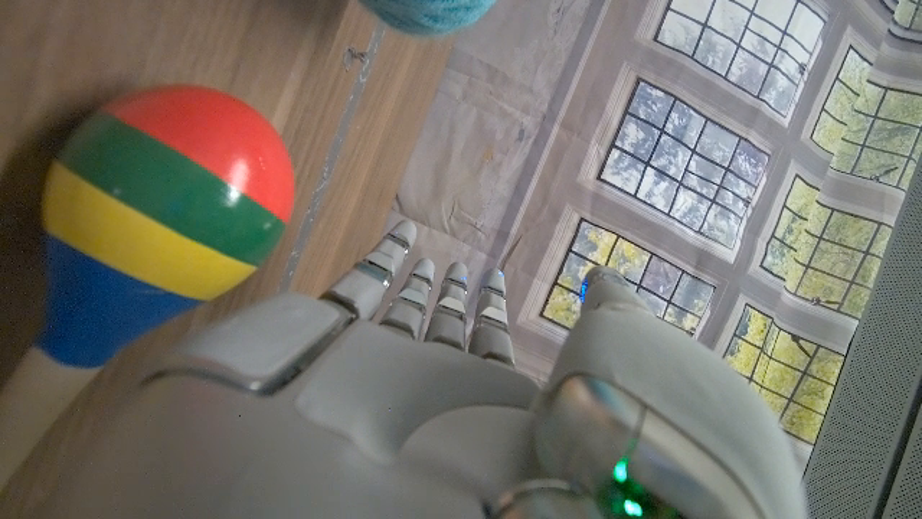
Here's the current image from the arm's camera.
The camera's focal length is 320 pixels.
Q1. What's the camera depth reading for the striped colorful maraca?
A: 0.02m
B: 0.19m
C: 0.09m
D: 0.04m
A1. C: 0.09m

